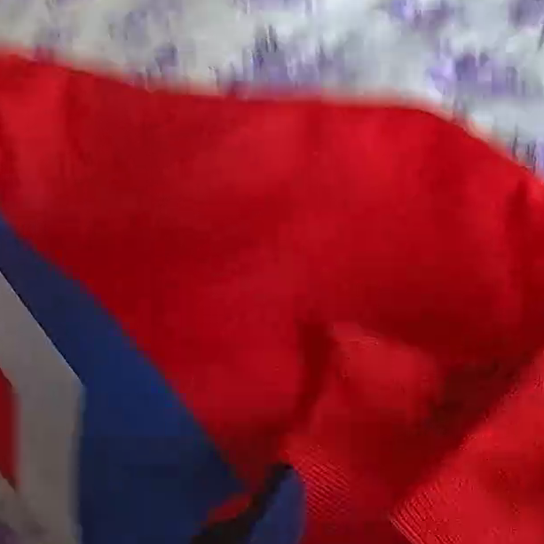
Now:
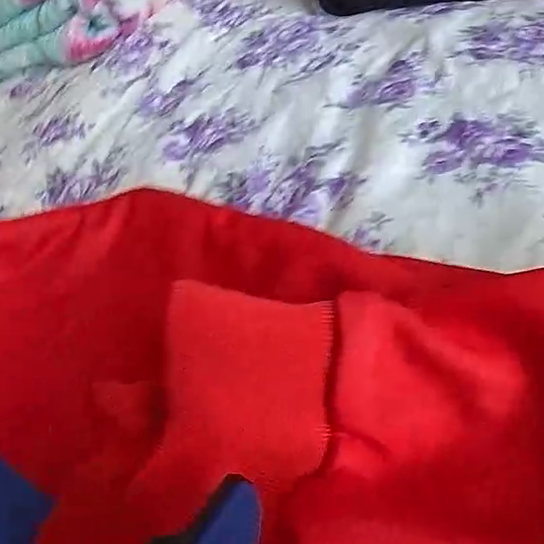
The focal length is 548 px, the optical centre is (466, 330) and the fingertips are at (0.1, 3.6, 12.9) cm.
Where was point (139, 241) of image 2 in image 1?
[407, 167]
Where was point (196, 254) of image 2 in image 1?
[498, 218]
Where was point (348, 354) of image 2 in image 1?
out of view
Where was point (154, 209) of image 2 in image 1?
[436, 140]
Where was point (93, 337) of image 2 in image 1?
[322, 256]
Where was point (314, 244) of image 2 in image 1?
out of view
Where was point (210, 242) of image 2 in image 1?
[520, 213]
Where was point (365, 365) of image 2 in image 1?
out of view
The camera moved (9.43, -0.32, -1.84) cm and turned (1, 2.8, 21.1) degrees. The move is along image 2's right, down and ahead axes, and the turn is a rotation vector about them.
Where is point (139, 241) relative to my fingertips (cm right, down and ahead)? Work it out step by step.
Match in image 1: (407, 167)
Lens distortion: too large to triangulate
Depth ≈ 19.9 cm
Right of the camera ≈ -13.8 cm
Down from the camera ≈ -3.8 cm
Offset = (right, down, depth) - fingertips = (-13.8, -3.8, 19.9) - (0.1, 3.6, 12.9) = (-13.9, -7.4, 7.0) cm
Is that point where the fingertips would close? no
